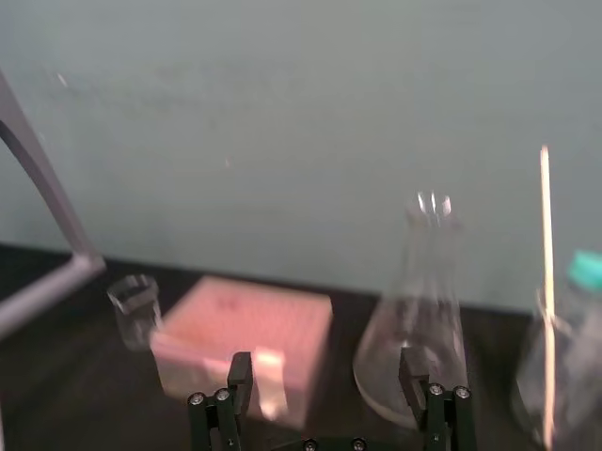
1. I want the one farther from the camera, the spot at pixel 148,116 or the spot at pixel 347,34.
spot at pixel 148,116
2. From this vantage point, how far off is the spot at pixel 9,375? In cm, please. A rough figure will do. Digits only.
29
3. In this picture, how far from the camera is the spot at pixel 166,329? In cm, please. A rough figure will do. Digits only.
27
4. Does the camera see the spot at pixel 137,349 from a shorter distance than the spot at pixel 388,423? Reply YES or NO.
NO.
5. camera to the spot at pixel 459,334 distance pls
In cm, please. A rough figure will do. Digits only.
28
